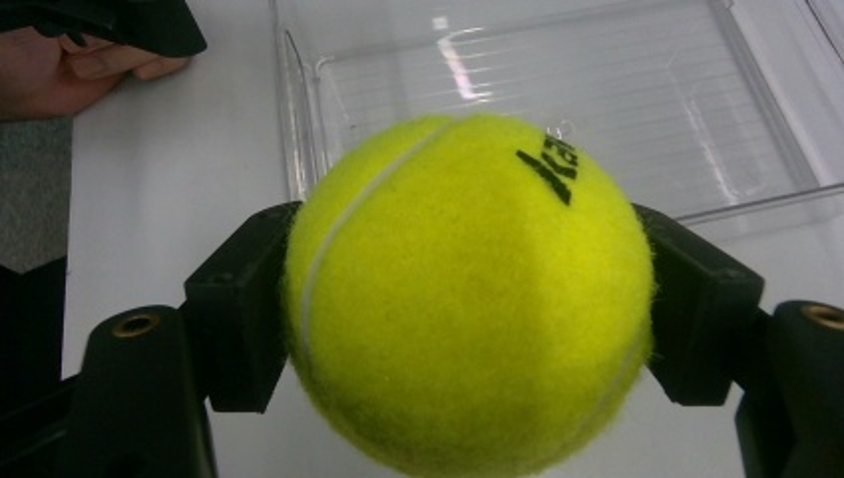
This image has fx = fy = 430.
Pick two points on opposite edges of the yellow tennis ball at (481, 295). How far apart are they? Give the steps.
True size ≈ 6.4 cm
Edges: (283, 295), (649, 295)
Apparent size = 649 - 283 = 366 px
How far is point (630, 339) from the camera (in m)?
0.071
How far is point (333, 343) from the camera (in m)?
0.067
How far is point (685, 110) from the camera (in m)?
0.242
